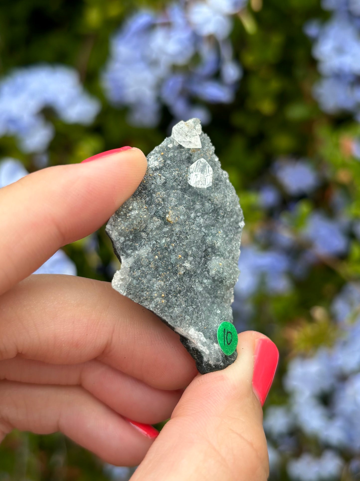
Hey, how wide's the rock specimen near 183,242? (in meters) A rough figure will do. about 0.03 meters
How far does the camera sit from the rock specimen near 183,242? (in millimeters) about 163 millimeters
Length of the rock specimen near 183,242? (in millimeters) about 55 millimeters
